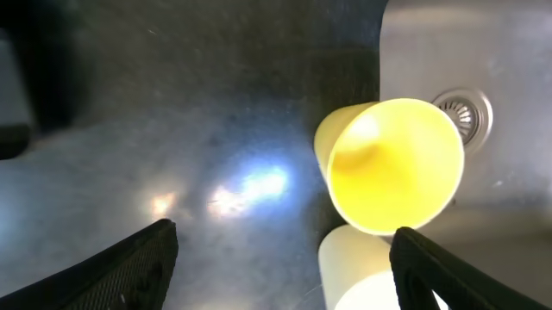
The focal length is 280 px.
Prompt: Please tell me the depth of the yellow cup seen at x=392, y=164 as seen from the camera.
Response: about 19.4 cm

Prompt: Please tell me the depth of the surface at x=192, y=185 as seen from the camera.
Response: about 22.5 cm

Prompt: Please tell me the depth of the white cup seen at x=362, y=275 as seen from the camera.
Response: about 18.4 cm

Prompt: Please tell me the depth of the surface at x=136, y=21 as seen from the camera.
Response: about 19.4 cm

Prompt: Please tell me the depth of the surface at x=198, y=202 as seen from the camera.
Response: about 22.9 cm

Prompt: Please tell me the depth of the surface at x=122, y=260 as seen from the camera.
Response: about 6.9 cm

